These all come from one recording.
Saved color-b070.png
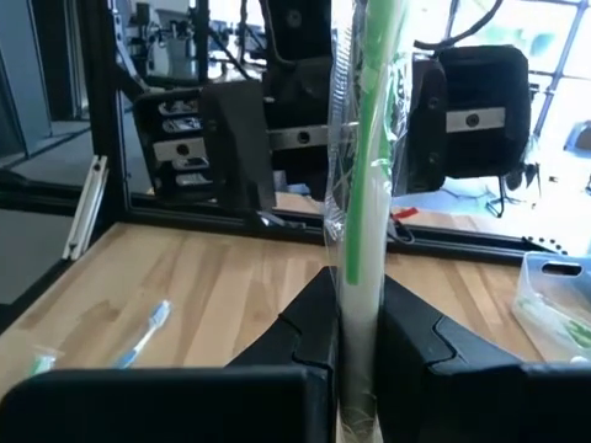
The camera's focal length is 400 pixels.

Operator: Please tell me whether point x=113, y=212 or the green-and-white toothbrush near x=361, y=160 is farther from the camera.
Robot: point x=113, y=212
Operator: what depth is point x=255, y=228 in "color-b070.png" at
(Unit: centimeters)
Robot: 63.6 cm
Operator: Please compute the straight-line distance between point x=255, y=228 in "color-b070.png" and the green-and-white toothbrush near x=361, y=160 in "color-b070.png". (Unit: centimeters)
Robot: 56.6 cm
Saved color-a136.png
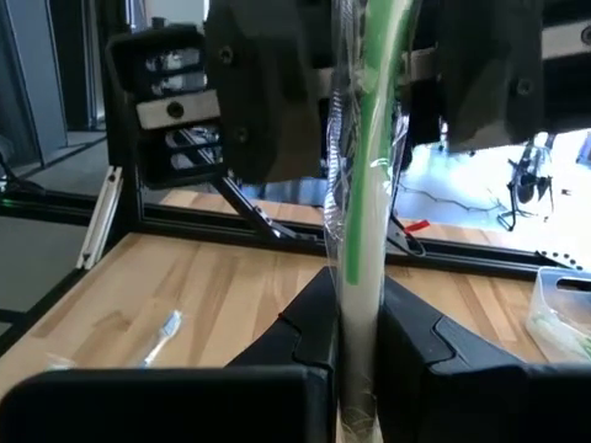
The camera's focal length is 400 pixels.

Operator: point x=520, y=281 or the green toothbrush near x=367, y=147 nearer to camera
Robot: the green toothbrush near x=367, y=147
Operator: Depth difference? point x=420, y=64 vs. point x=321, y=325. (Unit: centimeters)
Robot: 6.2 cm
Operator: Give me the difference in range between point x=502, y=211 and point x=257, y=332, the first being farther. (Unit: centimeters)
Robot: 266.5 cm
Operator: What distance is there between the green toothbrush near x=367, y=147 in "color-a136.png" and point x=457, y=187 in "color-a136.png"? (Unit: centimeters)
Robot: 381.4 cm
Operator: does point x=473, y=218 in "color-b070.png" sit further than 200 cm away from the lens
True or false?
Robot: false
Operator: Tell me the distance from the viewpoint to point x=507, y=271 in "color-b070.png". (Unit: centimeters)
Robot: 61.9 cm
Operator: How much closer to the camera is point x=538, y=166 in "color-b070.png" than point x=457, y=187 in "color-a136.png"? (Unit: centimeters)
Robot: 49.9 cm
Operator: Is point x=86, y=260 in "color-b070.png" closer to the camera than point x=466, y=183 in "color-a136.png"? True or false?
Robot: true
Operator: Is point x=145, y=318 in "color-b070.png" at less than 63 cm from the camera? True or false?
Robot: true
